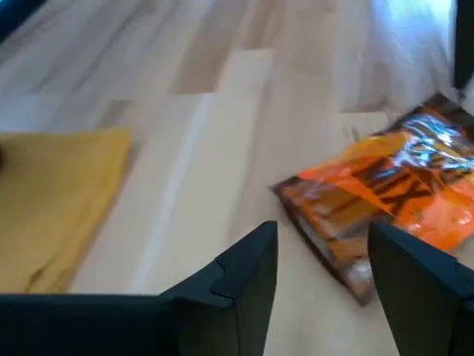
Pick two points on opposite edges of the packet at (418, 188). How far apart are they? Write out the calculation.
Actual size ~ 7.4 cm
Edges: (383, 130), (455, 248)
Size in the image = sqrt((455 - 383)**2 + (248 - 130)**2) = 138 px
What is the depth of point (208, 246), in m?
0.17
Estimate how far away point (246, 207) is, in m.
0.18
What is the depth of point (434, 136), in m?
0.17
